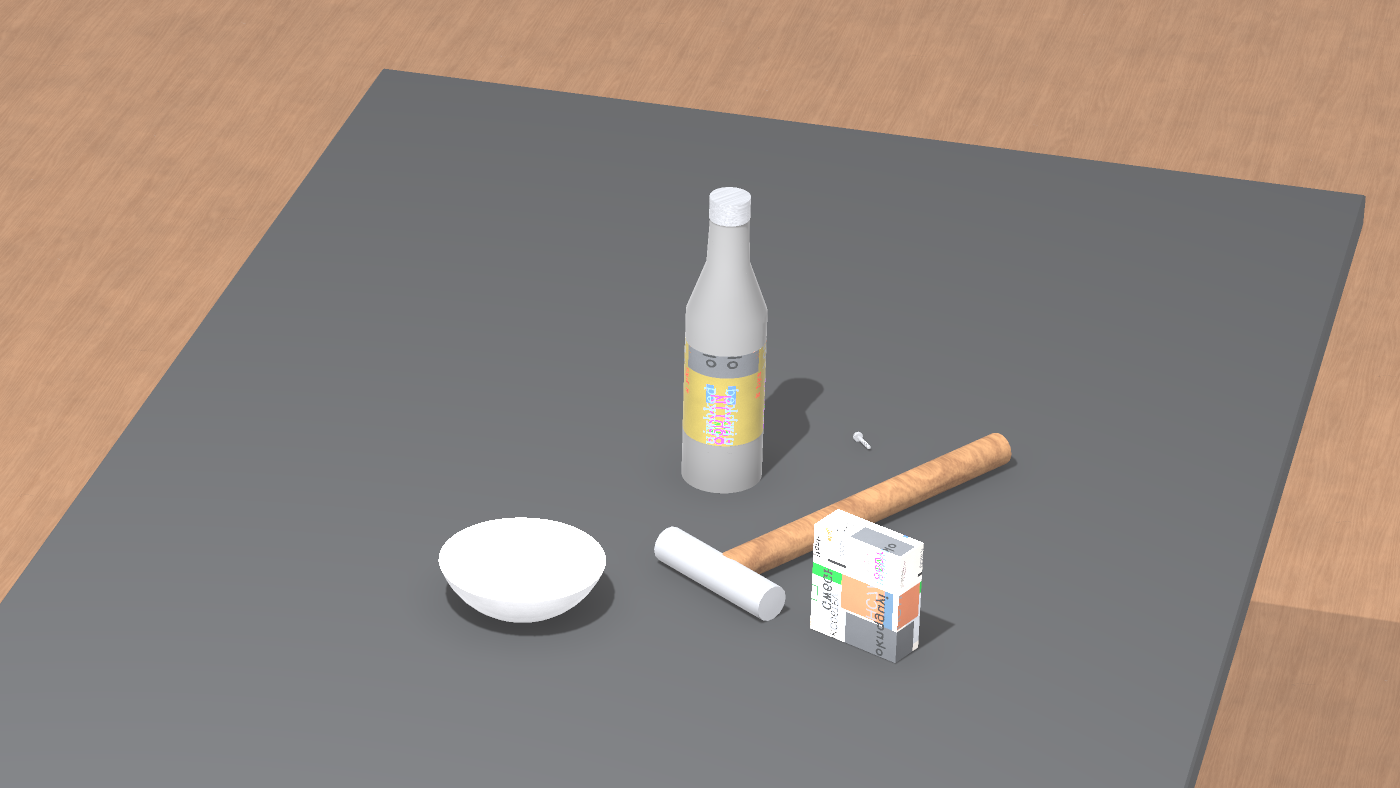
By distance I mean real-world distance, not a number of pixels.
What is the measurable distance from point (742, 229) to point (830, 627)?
0.306m

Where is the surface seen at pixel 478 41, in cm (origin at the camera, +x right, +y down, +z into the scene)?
(-28.1, -44.7, 656.3)

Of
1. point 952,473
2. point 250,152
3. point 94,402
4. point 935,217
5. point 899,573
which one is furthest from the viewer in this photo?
point 250,152

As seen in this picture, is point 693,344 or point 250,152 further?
point 250,152

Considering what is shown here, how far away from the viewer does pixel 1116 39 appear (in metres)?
6.617

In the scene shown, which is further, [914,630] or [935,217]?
[935,217]

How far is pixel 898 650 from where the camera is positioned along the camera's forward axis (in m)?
3.633

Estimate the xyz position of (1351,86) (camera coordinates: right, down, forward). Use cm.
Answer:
(81.9, -38.6, 651.1)

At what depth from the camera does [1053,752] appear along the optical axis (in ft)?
11.612

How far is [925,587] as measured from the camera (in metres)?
3.729

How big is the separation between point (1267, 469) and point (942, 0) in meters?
2.874

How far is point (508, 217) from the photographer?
4.230m

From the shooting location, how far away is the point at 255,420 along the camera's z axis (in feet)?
12.862

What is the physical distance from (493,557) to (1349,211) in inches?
36.31

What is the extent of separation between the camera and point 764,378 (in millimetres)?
3821

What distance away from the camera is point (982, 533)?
3.799 m

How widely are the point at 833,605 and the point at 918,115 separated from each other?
2.803 metres
